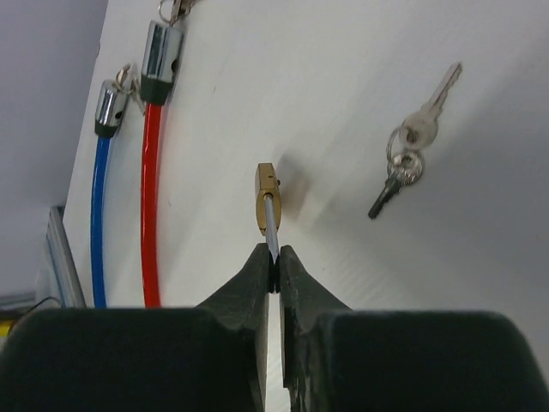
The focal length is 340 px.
What is the projected distance from the fingertips to the thin metal key at (420, 124) along the approach direction? Give it in millimetres.
31 mm along the approach axis.

Within 30 mm, is the end effector aimed at the thin metal key at (420, 124)? (yes/no)
no

